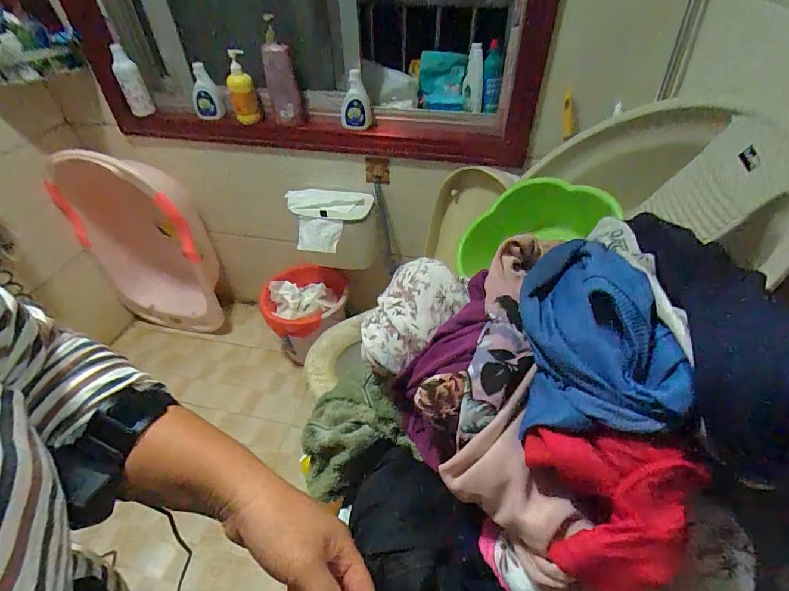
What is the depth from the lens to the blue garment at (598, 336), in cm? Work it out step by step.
Edge pixels: (583, 240), (583, 433)
Actual size parallel to the image plane ~ 13.8 cm
Size in the image = 433 - 240 = 193 px
Focal length ~ 400 px
Distance = focal length * actual size / size in the image = 400 * 13.8 / 193 = 28.6 cm
